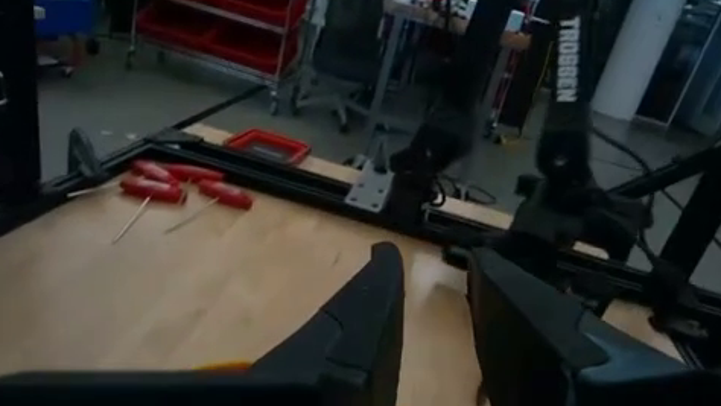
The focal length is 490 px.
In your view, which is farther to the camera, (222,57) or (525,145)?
(525,145)

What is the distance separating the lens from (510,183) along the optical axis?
11.007 feet

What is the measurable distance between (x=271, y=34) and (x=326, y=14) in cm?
43.3

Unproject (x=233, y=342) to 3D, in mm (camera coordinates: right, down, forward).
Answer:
(-107, 118, 427)

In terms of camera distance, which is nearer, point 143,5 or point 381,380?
point 381,380

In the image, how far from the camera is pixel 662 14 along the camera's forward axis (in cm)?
469.5

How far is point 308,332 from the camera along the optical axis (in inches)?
2.73

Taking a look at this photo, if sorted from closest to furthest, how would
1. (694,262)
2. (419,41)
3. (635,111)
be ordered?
(694,262) < (419,41) < (635,111)

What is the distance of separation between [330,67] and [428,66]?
0.778 metres

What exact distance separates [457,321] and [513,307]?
46.8 centimetres

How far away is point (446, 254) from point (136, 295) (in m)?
0.334

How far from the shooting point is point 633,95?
503.3 centimetres

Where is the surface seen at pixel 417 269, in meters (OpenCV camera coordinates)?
(0.071, 0.081, 0.602)

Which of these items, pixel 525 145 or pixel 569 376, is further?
pixel 525 145

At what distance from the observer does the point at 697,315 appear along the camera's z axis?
0.631 m

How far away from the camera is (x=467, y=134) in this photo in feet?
2.004

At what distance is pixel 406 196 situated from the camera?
66.6 cm

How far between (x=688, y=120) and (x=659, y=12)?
4.104 ft

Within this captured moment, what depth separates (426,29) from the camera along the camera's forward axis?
9.507 feet

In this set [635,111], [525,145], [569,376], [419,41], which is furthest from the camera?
[635,111]

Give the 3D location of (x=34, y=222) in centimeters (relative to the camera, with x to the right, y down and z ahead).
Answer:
(-32.9, 1.9, 51.4)

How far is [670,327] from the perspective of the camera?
0.601m

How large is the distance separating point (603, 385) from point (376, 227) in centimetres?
62.4
